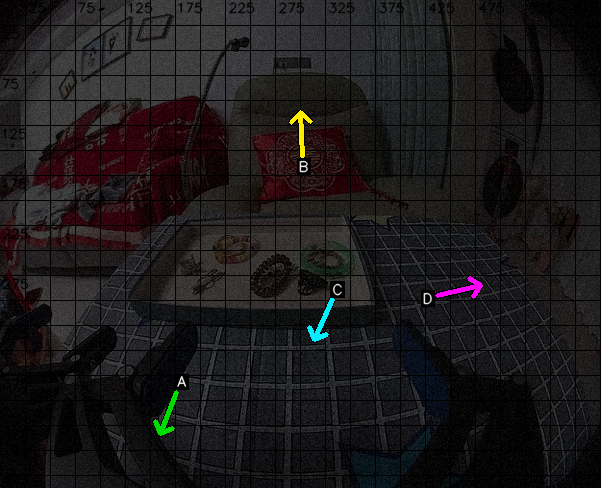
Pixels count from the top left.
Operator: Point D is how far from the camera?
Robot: 27.1 cm.
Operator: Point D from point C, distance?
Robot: 27.6 cm.
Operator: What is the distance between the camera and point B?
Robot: 98.8 cm.
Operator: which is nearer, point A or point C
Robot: Point A.
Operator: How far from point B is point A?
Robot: 123.1 cm.
